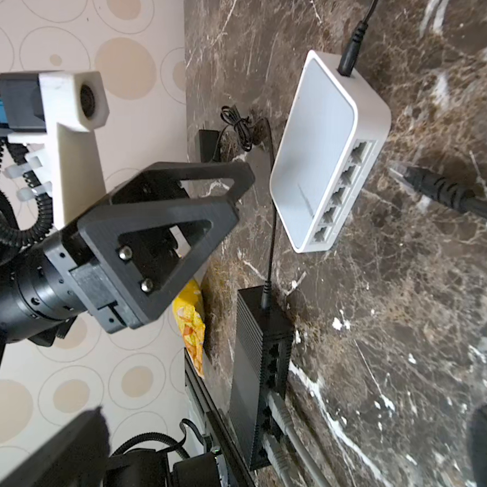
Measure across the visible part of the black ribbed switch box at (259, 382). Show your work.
Actual size ≈ 14.1 cm
Endpoints: (254, 469), (265, 310)
Size in the image = √((265 − 254)² + (469 − 310)²) = 159 px
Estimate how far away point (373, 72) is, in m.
0.205
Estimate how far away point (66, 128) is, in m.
0.215
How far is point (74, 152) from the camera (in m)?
0.224
